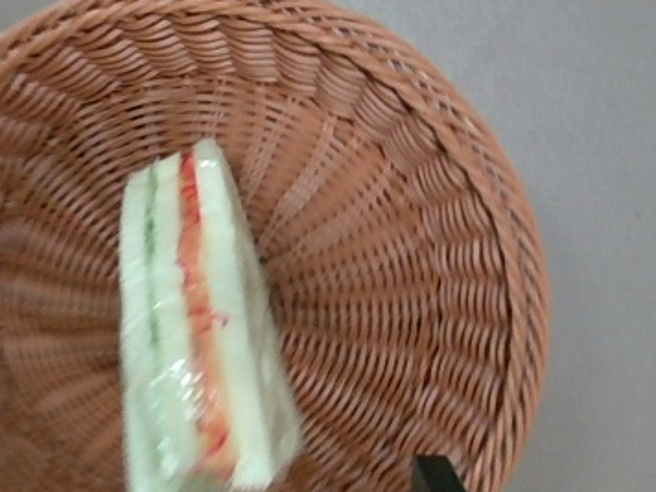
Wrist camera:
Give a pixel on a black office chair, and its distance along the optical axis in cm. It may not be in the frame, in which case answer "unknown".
unknown

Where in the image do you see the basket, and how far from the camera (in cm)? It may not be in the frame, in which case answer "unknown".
(402, 227), 32.8 centimeters

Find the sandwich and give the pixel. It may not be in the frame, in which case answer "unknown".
(201, 336)

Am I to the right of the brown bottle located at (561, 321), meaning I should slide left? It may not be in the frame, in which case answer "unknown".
unknown

